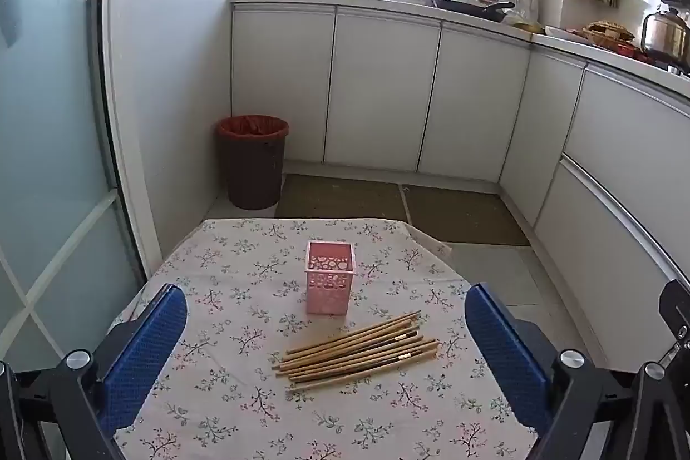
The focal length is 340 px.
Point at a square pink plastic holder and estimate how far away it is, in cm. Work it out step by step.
Pixel: (329, 260)
Edges: (330, 242), (330, 314)
Apparent size = 314 - 242 = 72 px
Real size ≈ 12.1 cm
Distance = focal length * real size / apparent size = 340 * 12.1 / 72 = 57.1 cm
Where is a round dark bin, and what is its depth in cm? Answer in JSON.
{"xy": [249, 141], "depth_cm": 111.3}
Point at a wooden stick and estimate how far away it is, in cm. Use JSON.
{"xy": [418, 357], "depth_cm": 47.1}
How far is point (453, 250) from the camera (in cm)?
114.3
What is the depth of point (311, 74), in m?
1.276
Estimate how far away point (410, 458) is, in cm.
32.9
